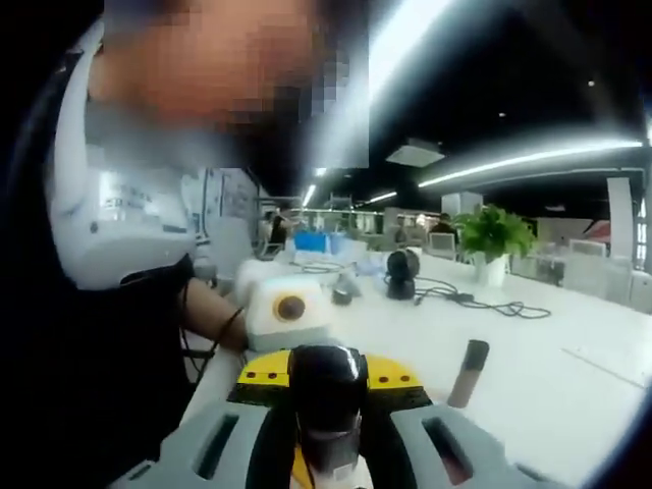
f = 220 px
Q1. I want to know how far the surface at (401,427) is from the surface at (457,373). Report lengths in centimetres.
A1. 26.8 cm.

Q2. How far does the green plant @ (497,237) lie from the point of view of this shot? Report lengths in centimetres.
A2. 62.9 cm.

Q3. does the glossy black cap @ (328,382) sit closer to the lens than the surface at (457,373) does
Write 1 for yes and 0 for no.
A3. 1

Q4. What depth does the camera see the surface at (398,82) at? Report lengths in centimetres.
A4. 198.5 cm.

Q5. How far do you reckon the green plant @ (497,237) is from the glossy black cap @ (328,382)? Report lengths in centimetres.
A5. 81.6 cm.

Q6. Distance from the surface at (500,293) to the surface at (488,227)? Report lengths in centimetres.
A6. 24.8 cm.

